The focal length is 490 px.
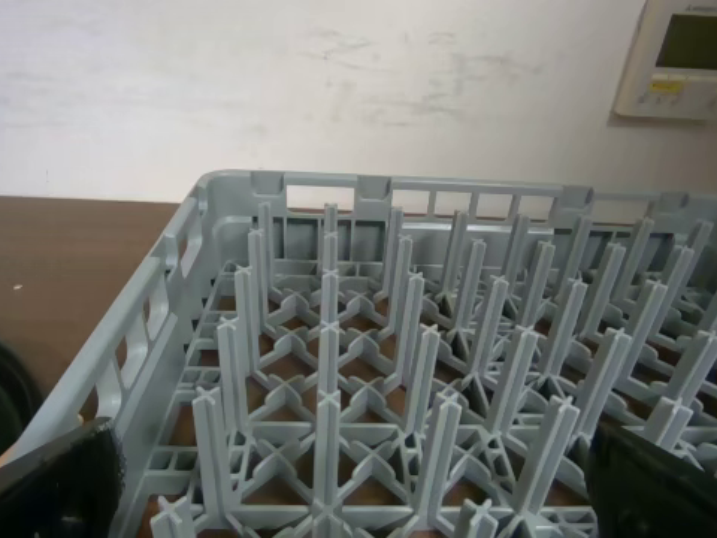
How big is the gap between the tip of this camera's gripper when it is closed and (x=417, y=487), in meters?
0.17

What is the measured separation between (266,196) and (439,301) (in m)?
0.18

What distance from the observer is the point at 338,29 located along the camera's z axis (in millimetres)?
522

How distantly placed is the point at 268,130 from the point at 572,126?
367 mm

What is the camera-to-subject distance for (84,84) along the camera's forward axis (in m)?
0.54

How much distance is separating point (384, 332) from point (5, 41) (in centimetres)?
51.6

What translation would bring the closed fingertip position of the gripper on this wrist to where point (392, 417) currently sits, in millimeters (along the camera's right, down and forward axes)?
(22, 59, 210)

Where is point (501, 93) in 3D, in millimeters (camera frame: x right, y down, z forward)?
(166, -205, 564)

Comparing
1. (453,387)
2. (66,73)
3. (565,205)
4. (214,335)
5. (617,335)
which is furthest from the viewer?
(66,73)

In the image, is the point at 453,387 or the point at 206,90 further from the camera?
the point at 206,90

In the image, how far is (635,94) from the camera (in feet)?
1.87

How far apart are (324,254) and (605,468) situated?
0.34 metres

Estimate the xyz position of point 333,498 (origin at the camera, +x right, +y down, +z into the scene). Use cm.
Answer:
(-1.3, 11.6, 24.5)

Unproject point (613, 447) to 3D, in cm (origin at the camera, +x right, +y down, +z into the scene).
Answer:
(4.5, 3.2, 8.7)

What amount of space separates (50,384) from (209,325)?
114 millimetres

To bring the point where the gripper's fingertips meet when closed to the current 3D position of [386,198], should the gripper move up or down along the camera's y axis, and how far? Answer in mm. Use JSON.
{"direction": "up", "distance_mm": 100}

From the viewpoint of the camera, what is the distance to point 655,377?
36.1 centimetres

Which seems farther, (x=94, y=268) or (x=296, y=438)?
(x=94, y=268)

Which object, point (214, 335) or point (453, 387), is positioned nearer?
point (453, 387)

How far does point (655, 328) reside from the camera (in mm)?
400

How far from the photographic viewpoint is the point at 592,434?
0.29 meters

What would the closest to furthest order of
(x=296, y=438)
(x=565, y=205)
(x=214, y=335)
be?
(x=296, y=438), (x=214, y=335), (x=565, y=205)

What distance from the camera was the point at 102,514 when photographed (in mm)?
88

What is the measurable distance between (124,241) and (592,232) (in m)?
0.47

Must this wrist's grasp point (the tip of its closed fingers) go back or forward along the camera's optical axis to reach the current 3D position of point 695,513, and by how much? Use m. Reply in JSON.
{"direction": "back", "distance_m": 0.028}

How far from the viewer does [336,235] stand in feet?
1.40

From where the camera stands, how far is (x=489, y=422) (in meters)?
0.29
